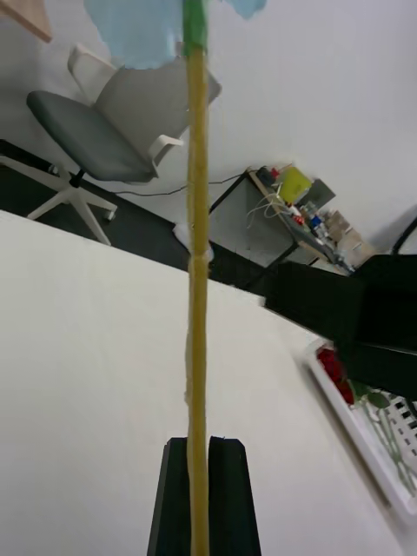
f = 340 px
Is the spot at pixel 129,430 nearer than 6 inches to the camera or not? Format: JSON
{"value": false}
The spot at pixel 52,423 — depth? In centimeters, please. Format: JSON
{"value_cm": 30.7}
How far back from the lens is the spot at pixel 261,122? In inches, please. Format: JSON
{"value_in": 85.5}
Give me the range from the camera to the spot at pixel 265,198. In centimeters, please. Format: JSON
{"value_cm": 233.9}
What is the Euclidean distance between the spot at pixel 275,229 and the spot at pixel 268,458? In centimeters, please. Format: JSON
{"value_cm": 270.0}
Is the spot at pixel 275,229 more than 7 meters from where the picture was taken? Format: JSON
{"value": false}
